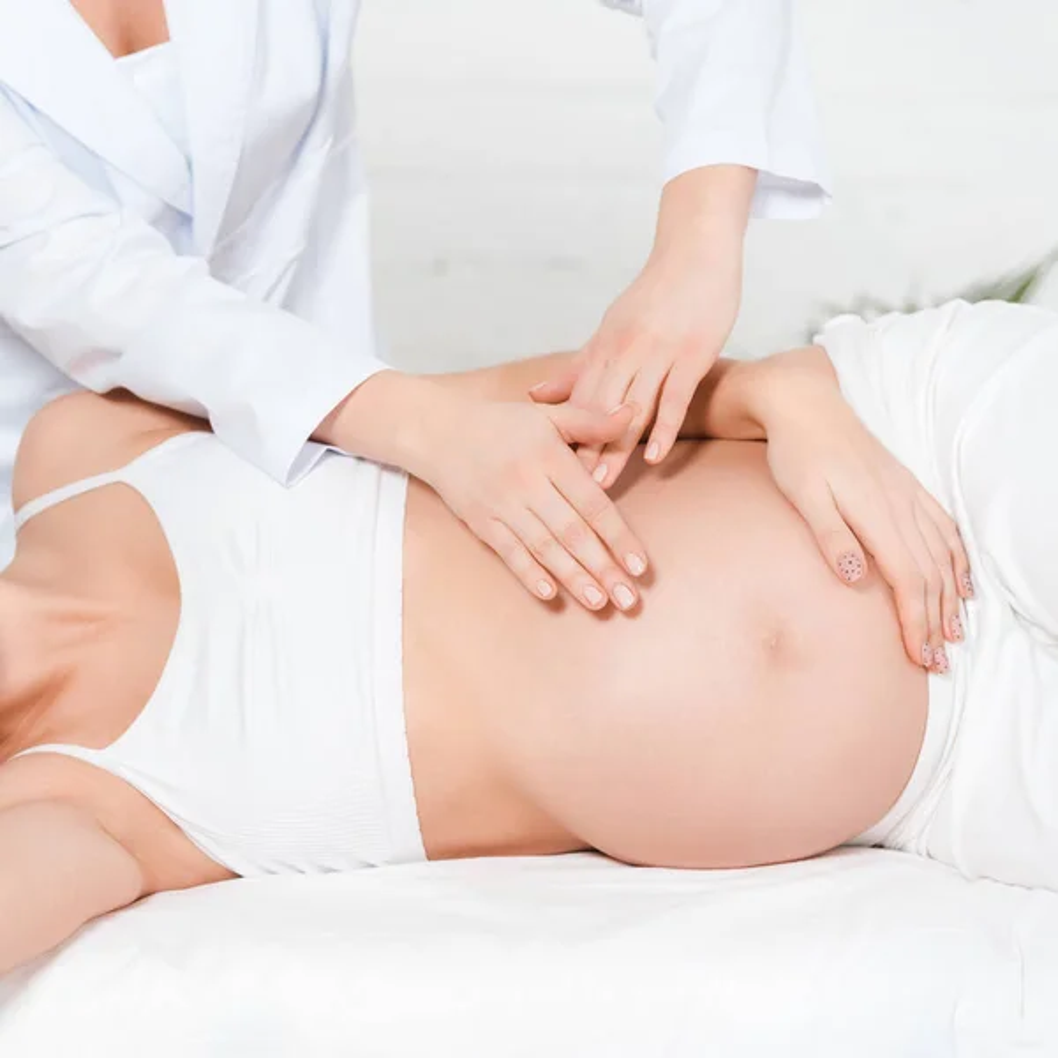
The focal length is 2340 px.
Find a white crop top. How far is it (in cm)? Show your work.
Pixel: (274, 663)
Opposite edges: (210, 434), (298, 871)
Span in pixels = √((298 − 210)² + (871 − 434)²) = 446 px
Actual span ≈ 25.0 cm
Distance = focal length × actual span ÷ span in pixels = 2340 × 25.0 ÷ 446 = 131.2 cm
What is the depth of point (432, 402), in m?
1.34
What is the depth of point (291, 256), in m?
1.62
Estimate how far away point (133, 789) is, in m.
1.30
